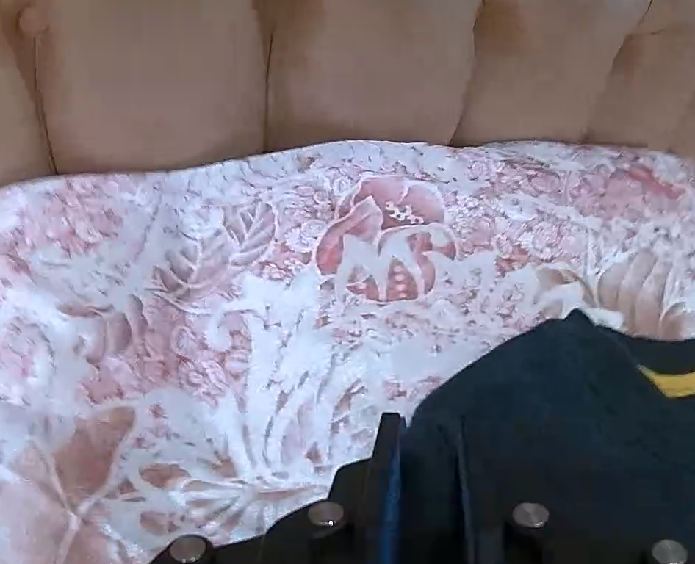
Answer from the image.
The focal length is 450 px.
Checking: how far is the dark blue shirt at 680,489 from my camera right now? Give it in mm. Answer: 122mm
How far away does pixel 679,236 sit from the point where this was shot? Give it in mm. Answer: 238mm
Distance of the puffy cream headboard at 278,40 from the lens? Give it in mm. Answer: 220mm
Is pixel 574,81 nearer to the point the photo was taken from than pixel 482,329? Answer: No
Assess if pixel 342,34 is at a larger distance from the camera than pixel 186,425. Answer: Yes
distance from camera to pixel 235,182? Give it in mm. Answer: 214mm
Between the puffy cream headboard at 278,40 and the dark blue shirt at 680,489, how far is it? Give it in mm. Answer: 286mm
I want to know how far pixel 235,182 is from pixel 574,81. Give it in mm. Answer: 261mm
